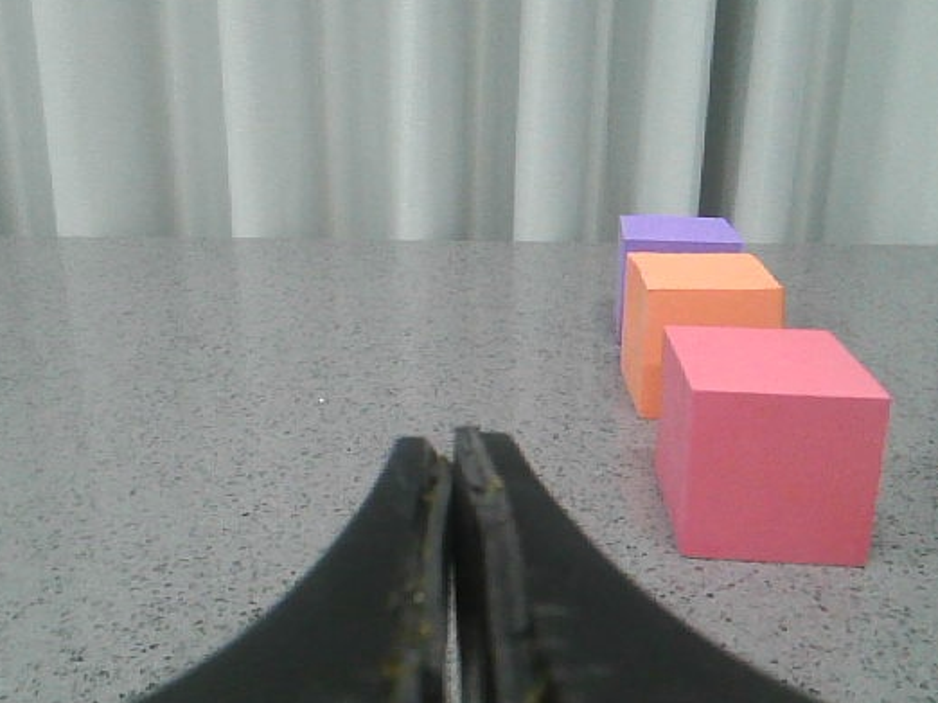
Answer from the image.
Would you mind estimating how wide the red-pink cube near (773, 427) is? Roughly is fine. 8 centimeters
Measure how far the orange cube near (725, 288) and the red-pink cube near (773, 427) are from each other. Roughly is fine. 11 centimeters
